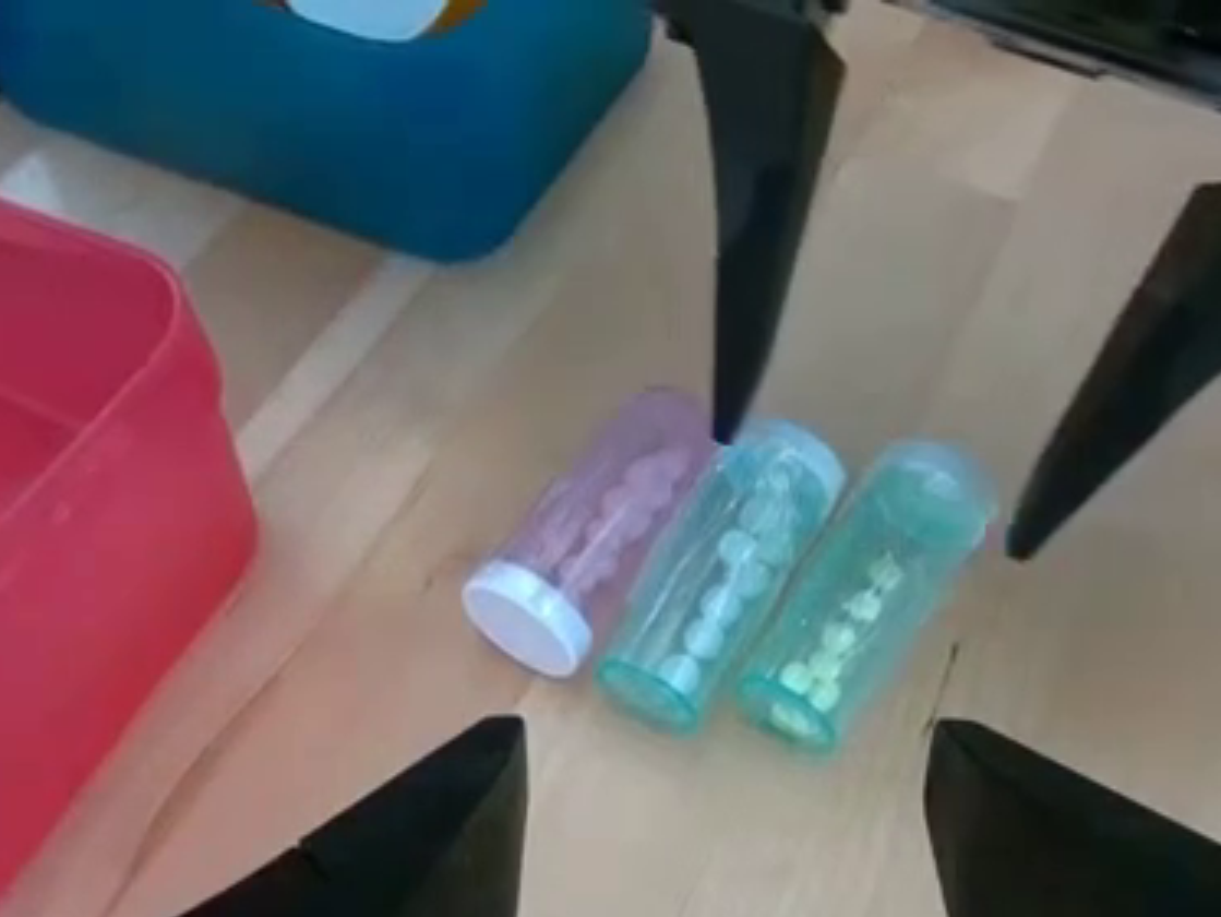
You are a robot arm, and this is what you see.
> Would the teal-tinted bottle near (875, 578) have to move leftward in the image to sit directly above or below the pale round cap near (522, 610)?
yes
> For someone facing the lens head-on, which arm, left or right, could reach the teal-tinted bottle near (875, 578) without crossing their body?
left
